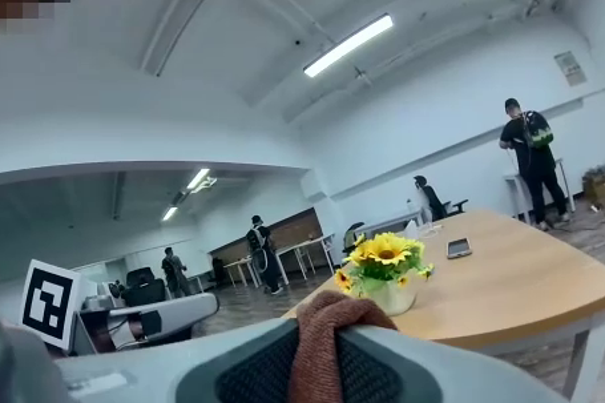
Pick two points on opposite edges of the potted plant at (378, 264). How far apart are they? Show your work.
True size ≈ 13.3 cm
Endpoints: (354, 250), (410, 284)
Apparent size = √((410 − 354)² + (284 − 250)²) = 66 px
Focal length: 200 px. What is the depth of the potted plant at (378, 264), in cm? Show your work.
Depth = focal length × true size ÷ apparent size = 200 × 13.3 ÷ 66 = 40.3 cm
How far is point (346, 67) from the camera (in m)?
2.794
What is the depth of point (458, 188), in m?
2.806
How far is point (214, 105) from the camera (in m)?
2.393
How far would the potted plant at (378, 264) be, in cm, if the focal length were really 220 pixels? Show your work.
Depth = focal length × true size ÷ apparent size = 220 × 13.3 ÷ 66 = 44.3 cm
